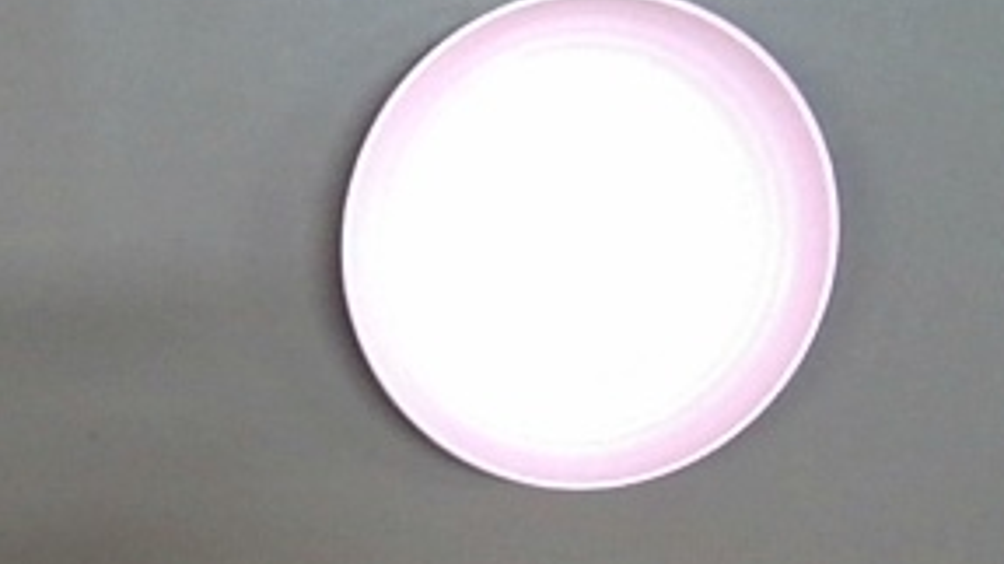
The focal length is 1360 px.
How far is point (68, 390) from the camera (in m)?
0.569
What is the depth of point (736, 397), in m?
0.565
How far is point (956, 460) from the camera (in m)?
0.585
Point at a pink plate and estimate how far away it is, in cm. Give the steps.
Position in the image: (592, 239)
Opposite edges: (341, 238), (837, 238)
Span in pixels = 837 - 341 = 496 px
Actual span ~ 20.1 cm
Depth = focal length * actual span / span in pixels = 1360 * 20.1 / 496 = 55.1 cm
